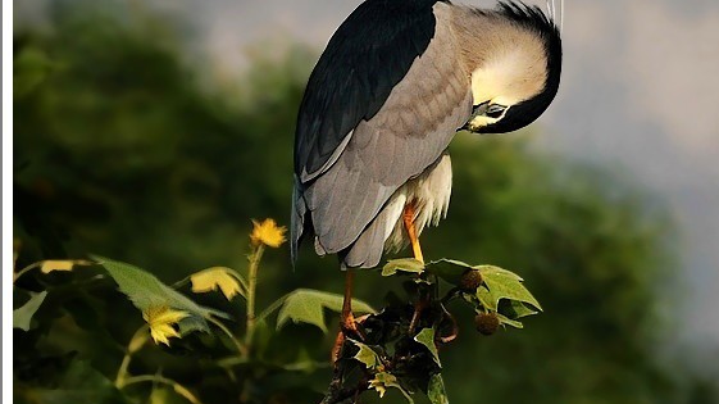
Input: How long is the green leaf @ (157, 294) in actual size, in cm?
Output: The actual length of the green leaf @ (157, 294) is close to 13 centimeters.
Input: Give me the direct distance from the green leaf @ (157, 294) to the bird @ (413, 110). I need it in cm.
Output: A straight line from the green leaf @ (157, 294) to the bird @ (413, 110) would be 37 centimeters long.
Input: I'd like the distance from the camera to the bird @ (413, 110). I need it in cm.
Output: The estimated depth of the bird @ (413, 110) from the camera is 205 centimeters.
